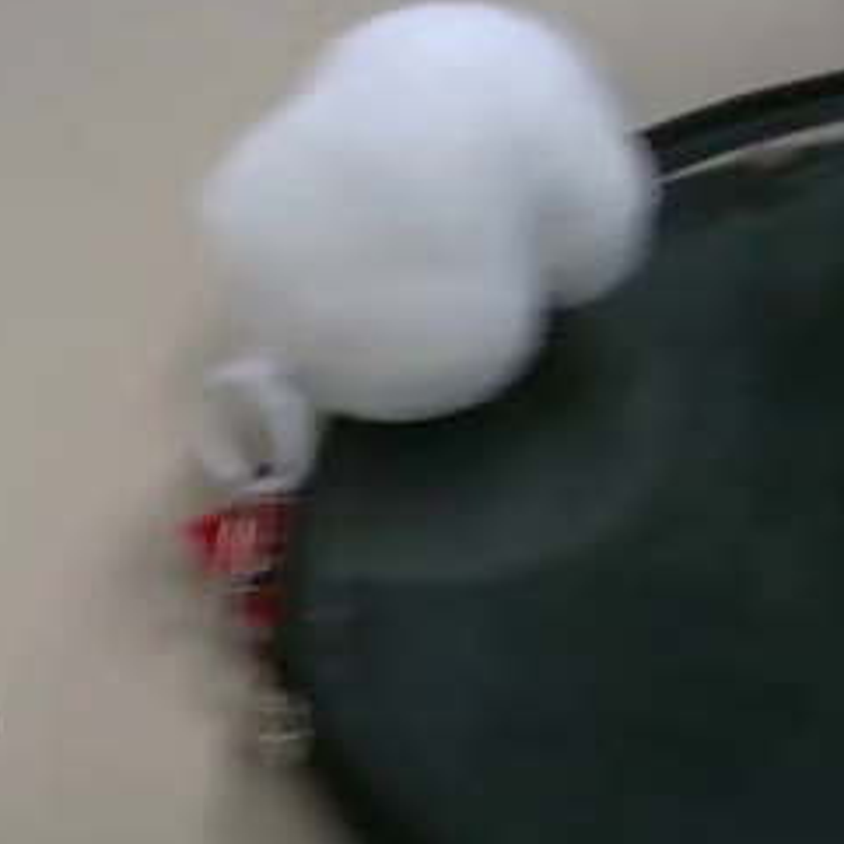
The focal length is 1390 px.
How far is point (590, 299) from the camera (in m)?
0.221
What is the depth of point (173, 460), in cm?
23.6
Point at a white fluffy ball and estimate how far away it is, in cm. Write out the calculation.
Pixel: (425, 204)
Edges: (270, 359), (583, 58)
Size in the image = sqrt((583 - 270)^2 + (359 - 58)^2) = 434 px
Physical size: about 6.3 cm
Depth = focal length * physical size / size in the image = 1390 * 6.3 / 434 = 20.2 cm
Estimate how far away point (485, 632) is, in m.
0.187
